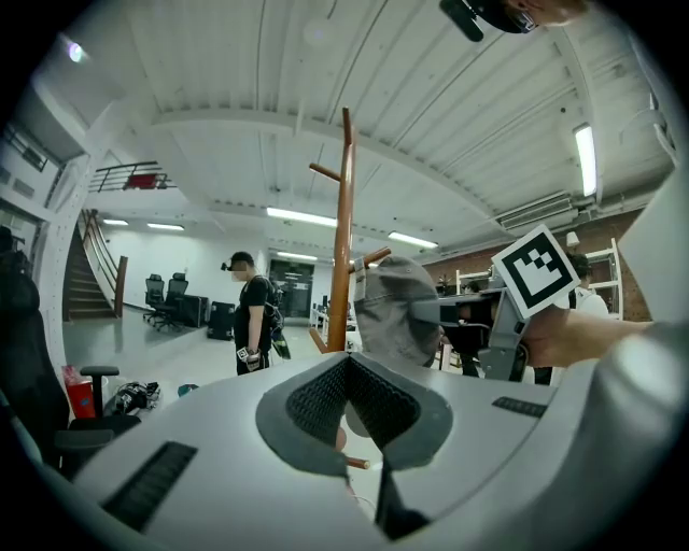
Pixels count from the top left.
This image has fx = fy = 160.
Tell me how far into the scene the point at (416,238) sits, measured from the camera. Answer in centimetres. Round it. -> I'd say 291cm.
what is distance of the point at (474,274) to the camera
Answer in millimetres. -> Its depth is about 2774mm.
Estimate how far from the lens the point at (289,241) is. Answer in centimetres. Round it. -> 468cm from the camera.
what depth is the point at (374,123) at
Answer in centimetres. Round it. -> Maybe 122cm.
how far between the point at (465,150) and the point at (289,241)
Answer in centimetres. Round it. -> I get 457cm.
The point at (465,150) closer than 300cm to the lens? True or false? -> true
